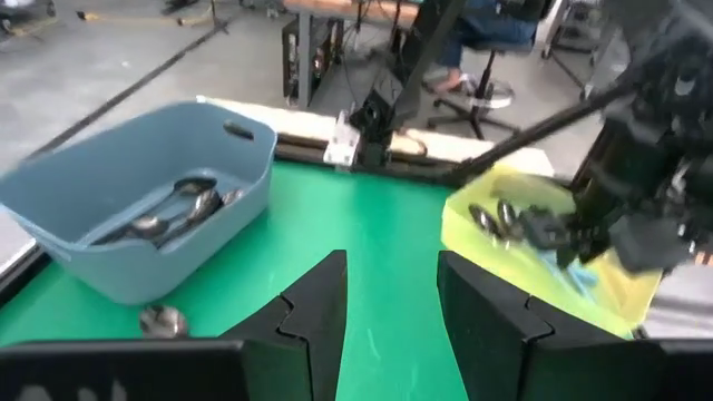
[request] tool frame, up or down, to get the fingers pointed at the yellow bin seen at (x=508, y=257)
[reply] down
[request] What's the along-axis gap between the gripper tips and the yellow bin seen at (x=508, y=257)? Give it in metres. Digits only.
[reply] 0.299
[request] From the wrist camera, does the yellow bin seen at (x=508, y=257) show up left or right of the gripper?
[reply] right
